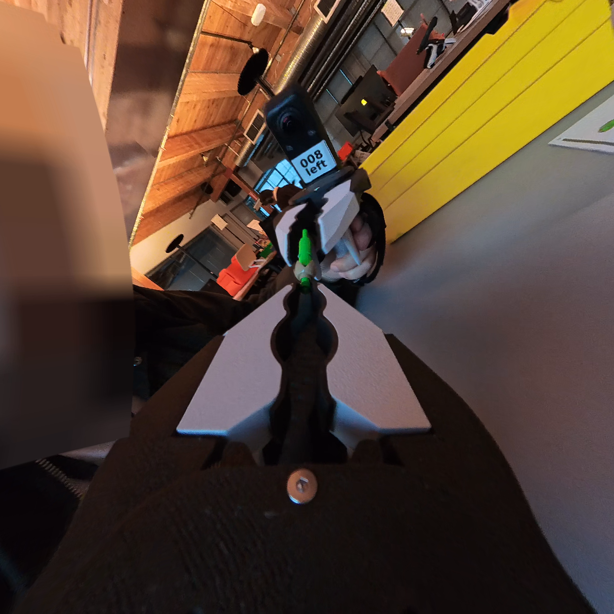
**The spot at (367, 3) or the spot at (508, 274): which one is farther away from the camera?**
The spot at (367, 3)

**Depth of the spot at (289, 357) minus depth of the spot at (604, 339)? I need it in m. A rough figure will do.**
0.23 m

**Which is further into the scene, the spot at (382, 612) or the spot at (542, 274)?**
The spot at (542, 274)

**What is the distance between the camera and the spot at (540, 17)? I need it in m. A rough figure will do.**
0.23 m

